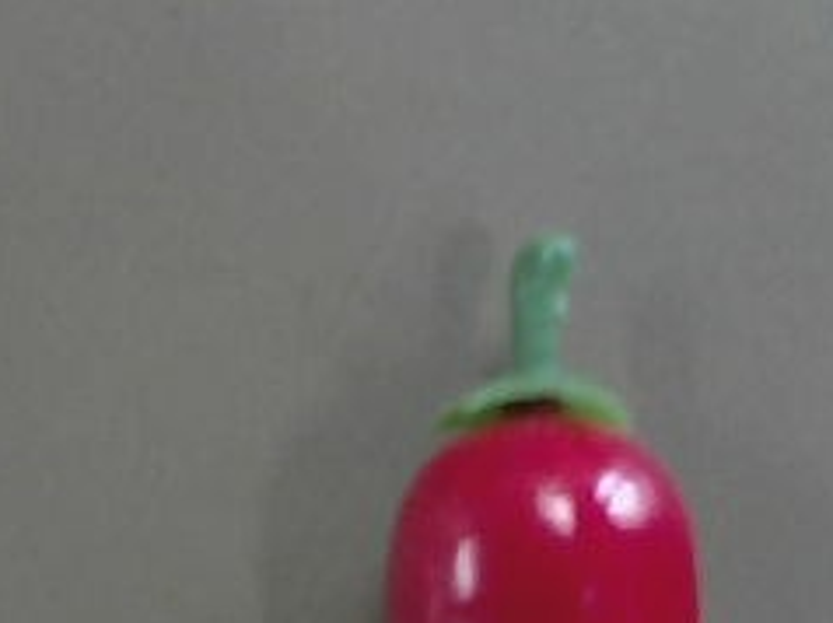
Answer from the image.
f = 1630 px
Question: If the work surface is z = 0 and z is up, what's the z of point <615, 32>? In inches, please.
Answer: It's 0 in up.

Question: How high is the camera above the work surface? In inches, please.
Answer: It's 7 in up.

